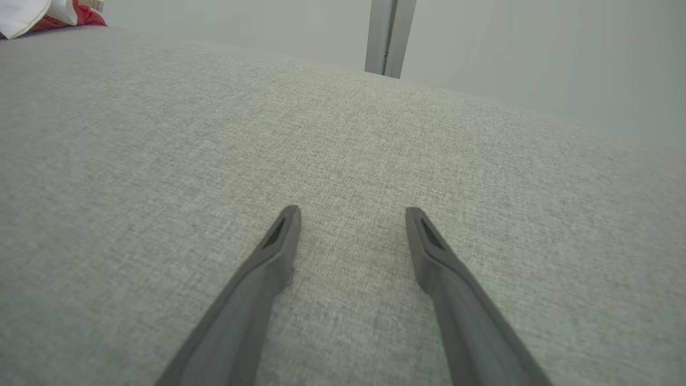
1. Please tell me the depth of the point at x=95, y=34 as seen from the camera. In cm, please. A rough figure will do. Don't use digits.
twenty-nine centimetres
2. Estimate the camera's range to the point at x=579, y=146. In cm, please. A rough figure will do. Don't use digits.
seventeen centimetres
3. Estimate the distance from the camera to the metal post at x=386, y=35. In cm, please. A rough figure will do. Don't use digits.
fifty centimetres
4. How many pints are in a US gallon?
There are 8 US pints in a US gallon.
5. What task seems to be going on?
No clear task is visible; the open, empty gripper is just over a bare grey surface.
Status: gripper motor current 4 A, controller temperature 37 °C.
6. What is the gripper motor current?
The gripper motor current is 4 A.
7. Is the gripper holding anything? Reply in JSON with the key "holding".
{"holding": false}
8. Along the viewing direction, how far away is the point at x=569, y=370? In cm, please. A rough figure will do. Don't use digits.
eight centimetres
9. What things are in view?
Gripper fingers, grey fabric-like surface, pale wall, metal post, red and white item
